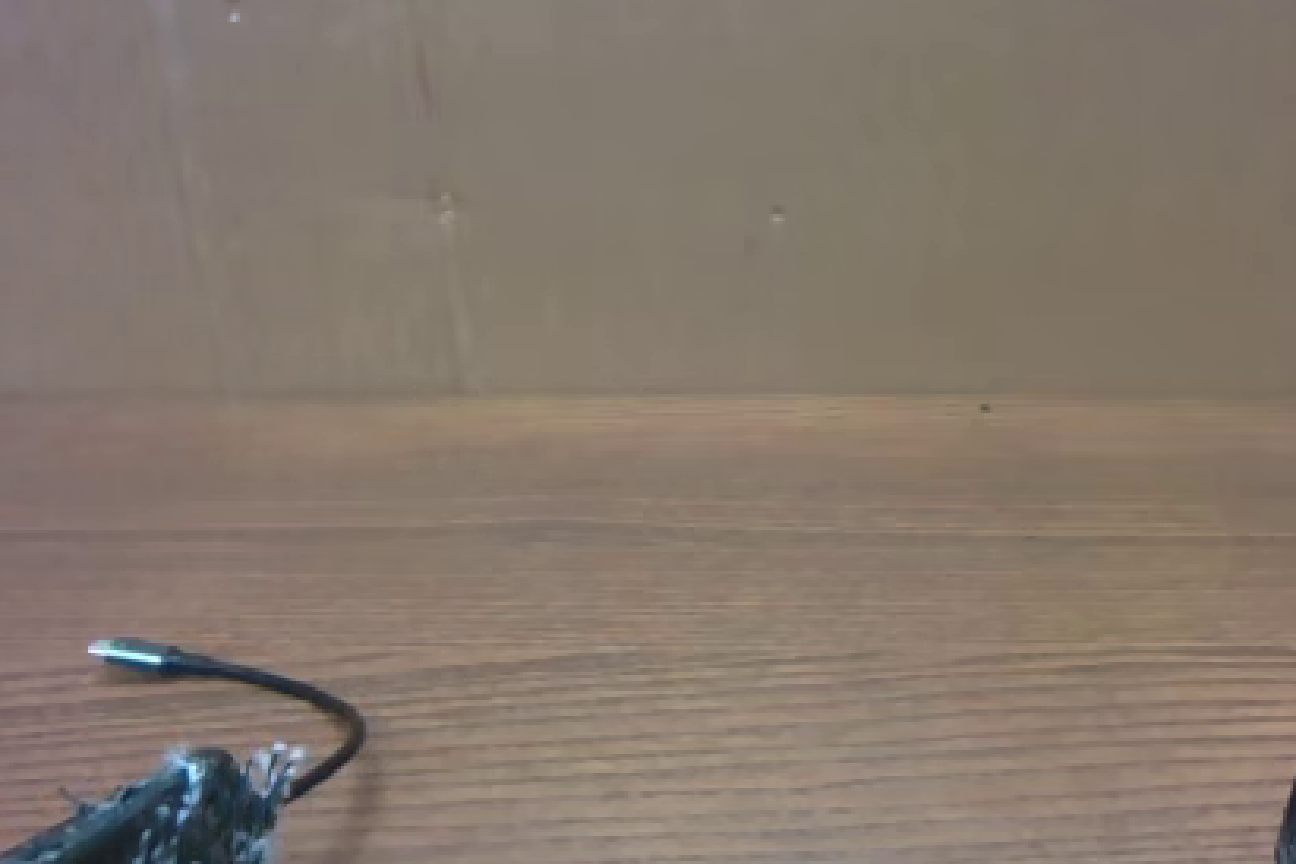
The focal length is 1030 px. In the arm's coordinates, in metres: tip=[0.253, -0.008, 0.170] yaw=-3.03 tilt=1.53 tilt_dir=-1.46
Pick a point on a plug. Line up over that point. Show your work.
Plug: at (134, 654)
Where the gripper would land: below the image
Offset right in the image ≈ -0.254 m
Offset up in the image ≈ 0.245 m
Image right, in the arm's axes = (cos(yaw), sin(yaw)) = (cos(-3.03), sin(-3.03)) = (-0.994, -0.111)
Image up, in the arm's axes = (-sin(yaw), cos(yaw)) = (0.111, -0.994)
Move = offset right × image right + offset up × image up = -0.254 × (-0.994, -0.111) + 0.245 × (0.111, -0.994) = (0.280, -0.215) m
Goal = tip + move = (0.253, -0.008) + (0.280, -0.215) = (0.533, -0.223) m
Length of the move = √(0.280² + (-0.215)²) = 0.353 m
Lined up before the move (within 0.02 m)? 0.353 ≥ 0.02, so no
